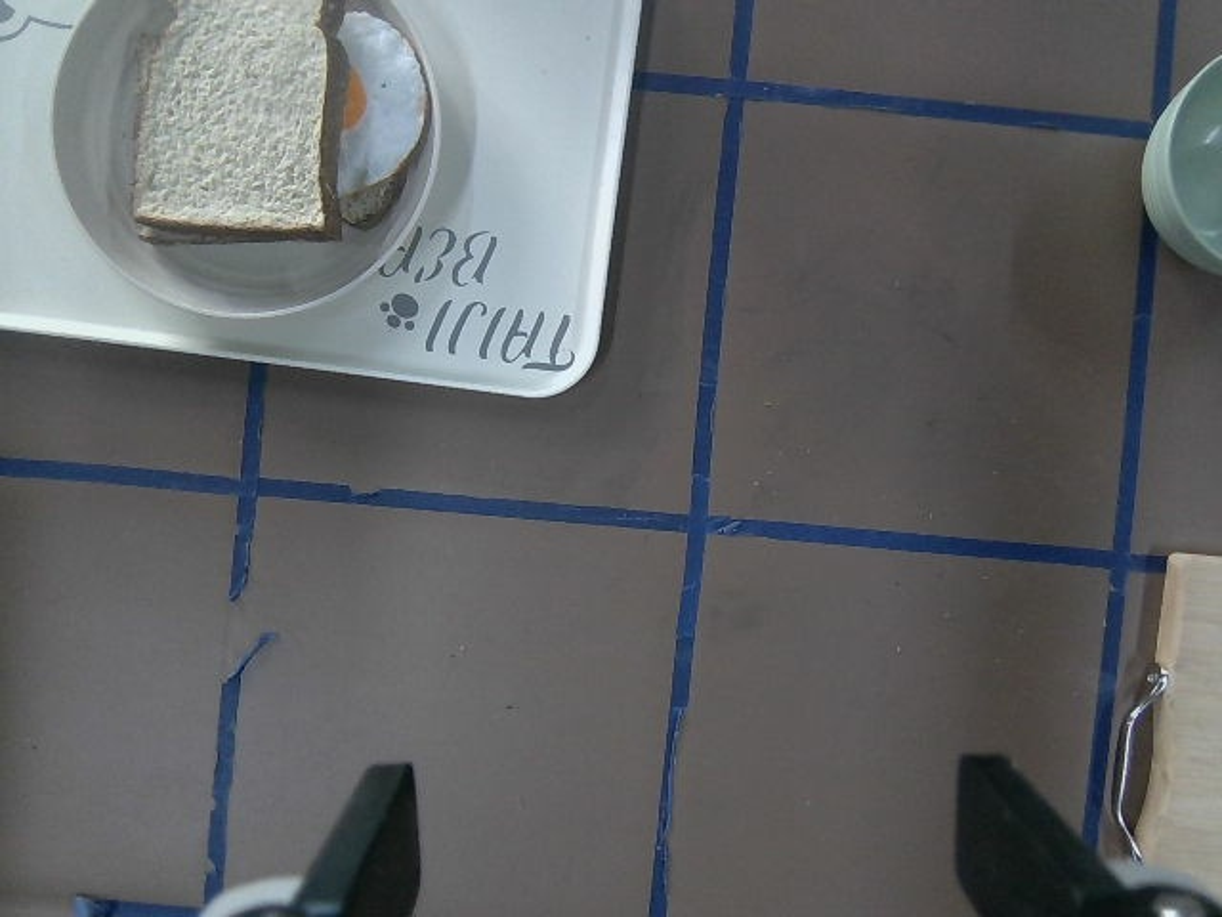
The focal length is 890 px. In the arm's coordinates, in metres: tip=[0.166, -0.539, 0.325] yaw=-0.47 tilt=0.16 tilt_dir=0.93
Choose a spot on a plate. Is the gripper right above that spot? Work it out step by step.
Plate: at (249, 277)
Where the gripper would land: (624, 590)
Error right in the image ≈ -0.201 m
Error up in the image ≈ 0.174 m
Image right, in the arm's axes = (cos(yaw), sin(yaw)) = (cos(-0.47), sin(-0.47)) = (0.892, -0.453)
Image up, in the arm's axes = (-sin(yaw), cos(yaw)) = (0.453, 0.892)
Move = error right · image right + error up · image up = -0.201 · (0.892, -0.453) + 0.174 · (0.453, 0.892) = (-0.100, 0.246) m
Goal = tip + move = (0.166, -0.539) + (-0.100, 0.246) = (0.066, -0.293) m
Distance to move = √((-0.100)² + 0.246²) = 0.266 m
Lined up (within 0.02 m)? 0.266 ≥ 0.02, so no
